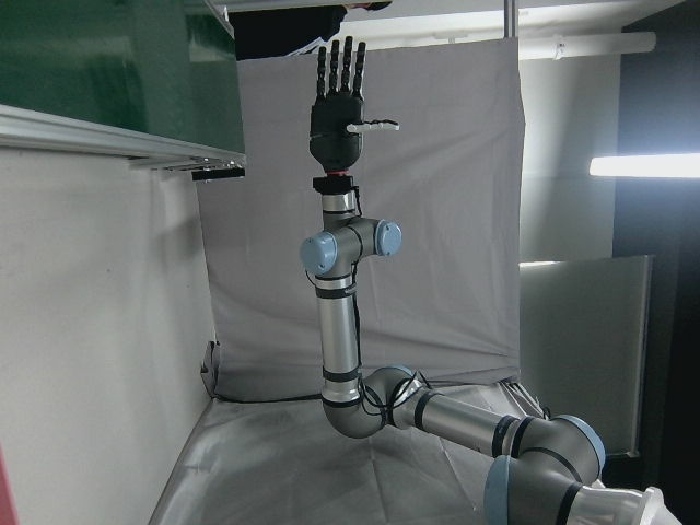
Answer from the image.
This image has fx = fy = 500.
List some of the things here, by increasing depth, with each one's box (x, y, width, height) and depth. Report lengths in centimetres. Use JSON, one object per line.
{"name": "green glass board", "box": [0, 0, 244, 153], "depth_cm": 63.9}
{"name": "gray fabric curtain", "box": [198, 39, 326, 361], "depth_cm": 153.1}

